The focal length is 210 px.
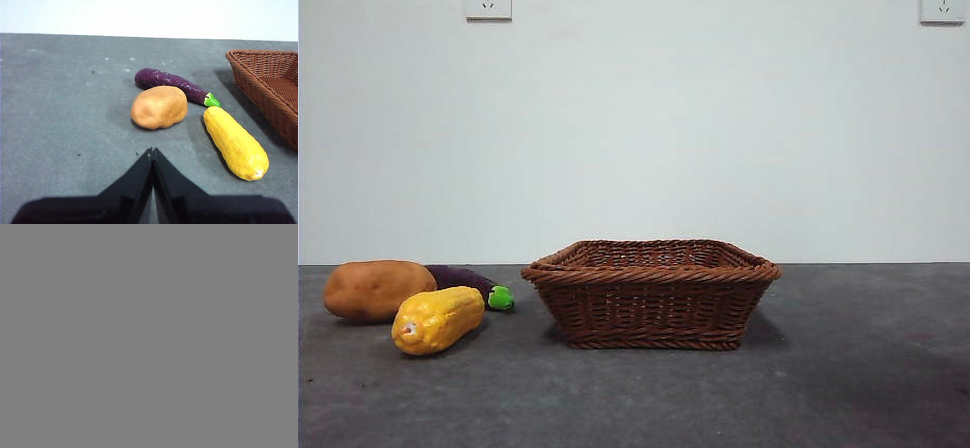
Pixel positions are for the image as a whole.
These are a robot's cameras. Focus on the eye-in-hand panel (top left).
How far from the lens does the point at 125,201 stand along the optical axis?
2.38 inches

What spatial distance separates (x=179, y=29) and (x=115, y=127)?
537 millimetres

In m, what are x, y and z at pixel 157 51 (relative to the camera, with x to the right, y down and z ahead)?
(0.016, -0.179, 0.618)

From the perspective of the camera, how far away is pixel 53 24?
653mm

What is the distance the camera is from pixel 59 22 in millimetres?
653

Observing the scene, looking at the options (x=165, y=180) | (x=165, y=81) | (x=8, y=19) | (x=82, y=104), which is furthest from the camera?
(x=8, y=19)

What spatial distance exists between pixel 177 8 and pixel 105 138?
1.838 ft

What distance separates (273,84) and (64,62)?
472 millimetres

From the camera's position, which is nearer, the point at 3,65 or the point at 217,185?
the point at 217,185

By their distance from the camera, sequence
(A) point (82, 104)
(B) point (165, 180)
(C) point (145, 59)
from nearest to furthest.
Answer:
1. (B) point (165, 180)
2. (A) point (82, 104)
3. (C) point (145, 59)

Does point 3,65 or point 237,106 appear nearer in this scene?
point 237,106

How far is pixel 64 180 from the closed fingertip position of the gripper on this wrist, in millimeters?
149

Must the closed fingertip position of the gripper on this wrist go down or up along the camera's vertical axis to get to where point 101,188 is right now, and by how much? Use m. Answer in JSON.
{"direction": "down", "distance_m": 0.055}

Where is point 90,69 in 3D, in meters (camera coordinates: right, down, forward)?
(-0.138, -0.096, 0.475)

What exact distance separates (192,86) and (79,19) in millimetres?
474

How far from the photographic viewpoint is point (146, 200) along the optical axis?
0.104 meters

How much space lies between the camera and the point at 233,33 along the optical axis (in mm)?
770

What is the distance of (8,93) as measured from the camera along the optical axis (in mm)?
369

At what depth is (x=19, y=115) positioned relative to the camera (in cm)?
32.2

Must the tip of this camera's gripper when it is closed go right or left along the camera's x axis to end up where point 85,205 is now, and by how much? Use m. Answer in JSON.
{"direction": "left", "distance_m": 0.017}

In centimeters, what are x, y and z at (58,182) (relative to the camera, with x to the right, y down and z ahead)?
(-10.3, 7.6, 23.3)

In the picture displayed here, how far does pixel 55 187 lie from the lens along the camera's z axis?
226mm

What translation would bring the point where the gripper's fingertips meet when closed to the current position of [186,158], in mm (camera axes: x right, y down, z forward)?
(44, 33, 145)

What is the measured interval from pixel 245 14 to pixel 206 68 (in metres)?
0.349

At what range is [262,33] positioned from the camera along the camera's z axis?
30.95 inches

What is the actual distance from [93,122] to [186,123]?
0.476 ft

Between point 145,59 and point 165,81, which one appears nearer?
point 165,81
